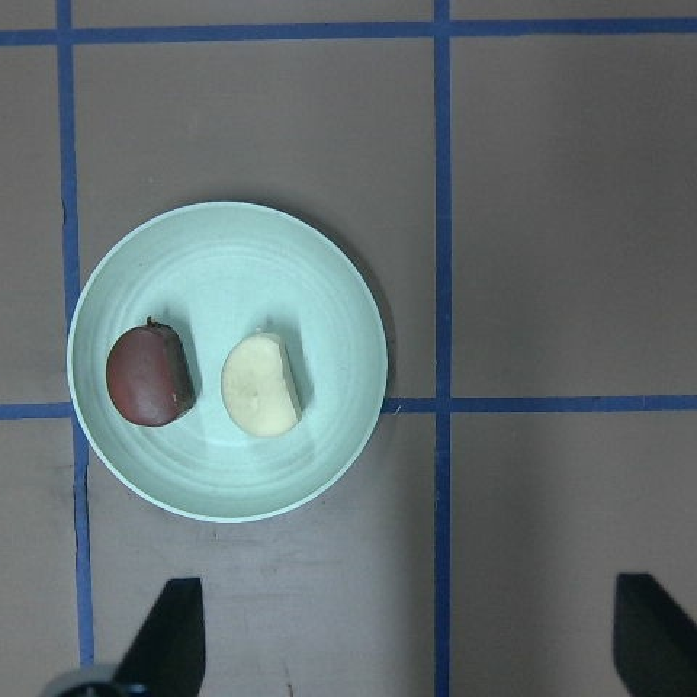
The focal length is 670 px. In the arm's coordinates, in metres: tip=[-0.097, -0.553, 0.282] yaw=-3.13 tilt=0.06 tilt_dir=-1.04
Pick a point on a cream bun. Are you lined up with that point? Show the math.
Cream bun: at (262, 384)
Spot straight below the gripper: (384, 413)
Error right in the image ~ -0.073 m
Error up in the image ~ 0.025 m
Image right, in the arm's axes = (cos(yaw), sin(yaw)) = (cos(-3.13), sin(-3.13)) = (-1.000, -0.012)
Image up, in the arm's axes = (-sin(yaw), cos(yaw)) = (0.012, -1.000)
Move = error right * image right + error up * image up = -0.073 * (-1.000, -0.012) + 0.025 * (0.012, -1.000) = (0.073, -0.024) m
New position = tip + move = (-0.097, -0.553) + (0.073, -0.024) = (-0.024, -0.577) m
Length of the move = sqrt(0.073**2 + (-0.024)**2) = 0.077 m
Lined up (within 0.02 m)? 0.077 >= 0.02, so no
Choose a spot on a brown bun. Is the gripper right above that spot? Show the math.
Brown bun: at (147, 375)
Spot straight below the gripper: (384, 413)
Error right in the image ~ -0.142 m
Error up in the image ~ 0.031 m
Image right, in the arm's axes = (cos(yaw), sin(yaw)) = (cos(-3.13), sin(-3.13)) = (-1.000, -0.012)
Image up, in the arm's axes = (-sin(yaw), cos(yaw)) = (0.012, -1.000)
Move = error right * image right + error up * image up = -0.142 * (-1.000, -0.012) + 0.031 * (0.012, -1.000) = (0.142, -0.029) m
New position = tip + move = (-0.097, -0.553) + (0.142, -0.029) = (0.045, -0.582) m
Length of the move = sqrt(0.142**2 + (-0.029)**2) = 0.145 m
Lined up (within 0.02 m)? 0.145 >= 0.02, so no
